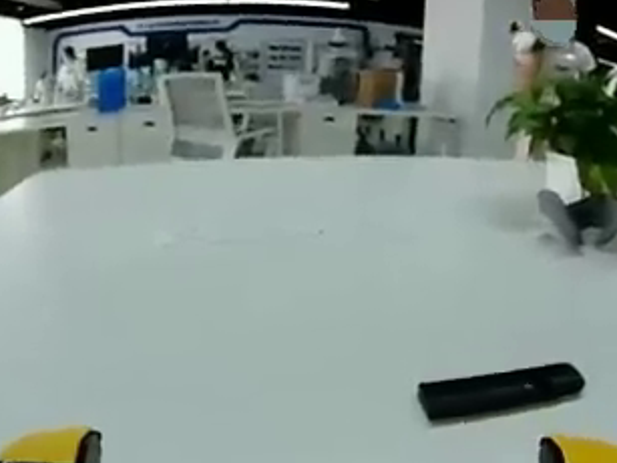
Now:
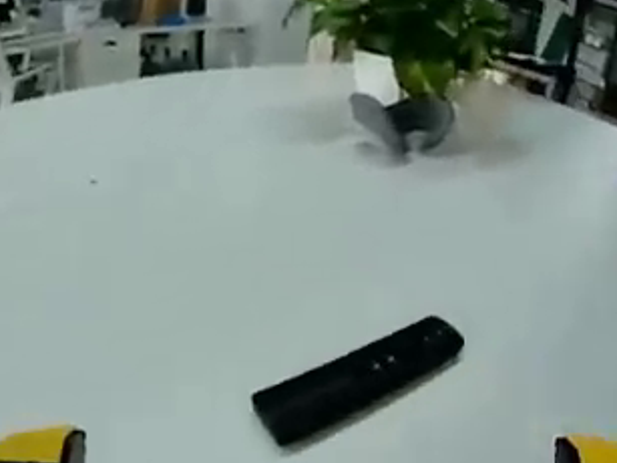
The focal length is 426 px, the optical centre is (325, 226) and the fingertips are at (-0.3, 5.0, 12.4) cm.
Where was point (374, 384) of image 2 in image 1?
[511, 397]
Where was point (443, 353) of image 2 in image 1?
[567, 389]
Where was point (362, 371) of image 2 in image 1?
[504, 386]
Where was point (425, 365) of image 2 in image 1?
[551, 394]
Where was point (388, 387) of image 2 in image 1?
[520, 401]
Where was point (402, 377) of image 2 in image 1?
[532, 397]
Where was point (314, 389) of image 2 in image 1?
[465, 391]
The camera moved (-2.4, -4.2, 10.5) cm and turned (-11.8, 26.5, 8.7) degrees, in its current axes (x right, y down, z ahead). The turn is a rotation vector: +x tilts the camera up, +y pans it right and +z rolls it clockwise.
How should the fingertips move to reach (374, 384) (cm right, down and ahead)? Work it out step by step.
Match in image 1: (511, 397)
Lens distortion: too large to triangulate
Depth ≈ 24.9 cm
Right of the camera ≈ 3.0 cm
Down from the camera ≈ 9.7 cm
Offset = (right, down, depth) - fingertips = (3.0, 9.7, 24.9) - (-0.3, 5.0, 12.4) = (3.3, 4.7, 12.5) cm
Between the fingers? no
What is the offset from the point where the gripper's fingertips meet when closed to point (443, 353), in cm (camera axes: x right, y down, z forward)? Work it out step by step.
Match in image 1: (567, 389)
Lens distortion: too large to triangulate
Depth ≈ 27.9 cm
Right of the camera ≈ 8.1 cm
Down from the camera ≈ 8.8 cm
Offset = (right, down, depth) - fingertips = (8.1, 8.8, 27.9) - (-0.3, 5.0, 12.4) = (8.4, 3.8, 15.5) cm
Between the fingers? no
